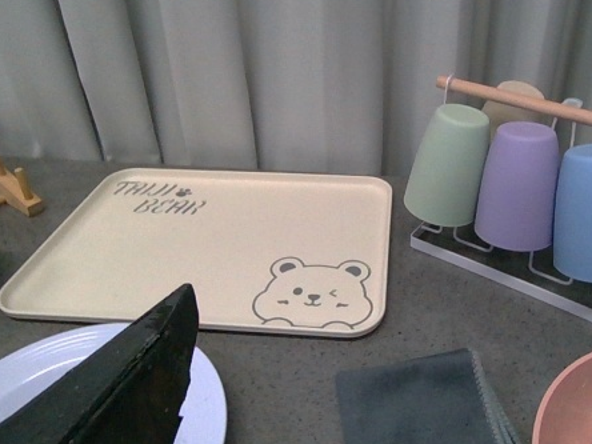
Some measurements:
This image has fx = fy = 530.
Were the grey cloth near (428, 428) exchanged with an item placed at the very middle of the picture, in which direction, left or right, would the item be carried? right
To remove the grey cloth near (428, 428) from the shot by discarding one half, right or left, which half goes? right
